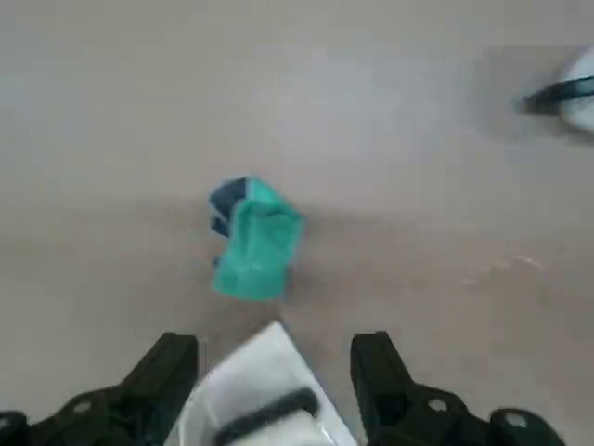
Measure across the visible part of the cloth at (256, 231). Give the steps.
Real size ≈ 13.6 cm
Opposite edges: (254, 177), (259, 300)
Size in pixels = √((259 − 254)² + (300 − 177)²) = 123 px
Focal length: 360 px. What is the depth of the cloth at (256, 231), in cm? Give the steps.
Depth = focal length × real size ÷ size in pixels = 360 × 13.6 ÷ 123 = 39.8 cm
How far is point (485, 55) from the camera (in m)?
0.369
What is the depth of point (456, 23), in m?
0.364
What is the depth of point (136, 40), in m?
0.380
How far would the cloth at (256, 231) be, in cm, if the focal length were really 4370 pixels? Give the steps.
Depth = focal length × real size ÷ size in pixels = 4370 × 13.6 ÷ 123 = 483.2 cm
